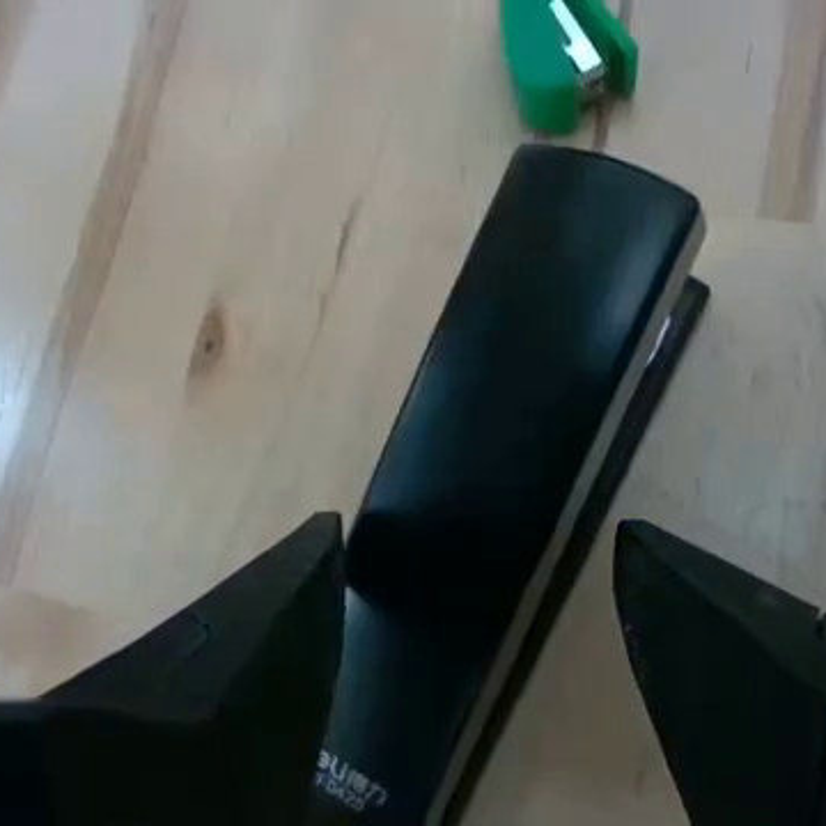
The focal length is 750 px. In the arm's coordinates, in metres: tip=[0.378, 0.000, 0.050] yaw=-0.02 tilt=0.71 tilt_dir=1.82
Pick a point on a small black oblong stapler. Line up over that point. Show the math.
Small black oblong stapler: at (512, 448)
Going straight down, the gripper lands at: (484, 550)
Error right in the picture: about 0.005 m
Error up in the picture: about 0.015 m
Picture right, in the arm's axes = (cos(yaw), sin(yaw)) = (cos(-0.02), sin(-0.02)) = (1.000, -0.020)
Picture up, in the arm's axes = (-sin(yaw), cos(yaw)) = (0.020, 1.000)
Move = error right * picture right + error up * picture up = 0.005 * (1.000, -0.020) + 0.015 * (0.020, 1.000) = (0.005, 0.015) m
New position = tip + move = (0.378, 0.000) + (0.005, 0.015) = (0.383, 0.015) m
Distance to move = sqrt(0.005^2 + 0.015^2) = 0.016 m
Already lined up (within 0.02 m)? 0.016 < 0.02, so yes
